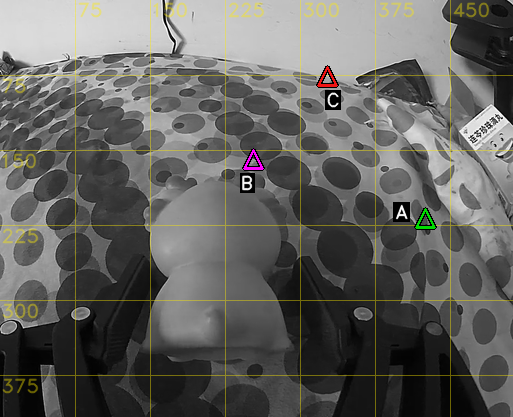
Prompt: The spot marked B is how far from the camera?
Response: 169 mm

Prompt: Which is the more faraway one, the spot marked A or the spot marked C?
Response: the spot marked C

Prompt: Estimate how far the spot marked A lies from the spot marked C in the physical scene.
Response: 184 mm

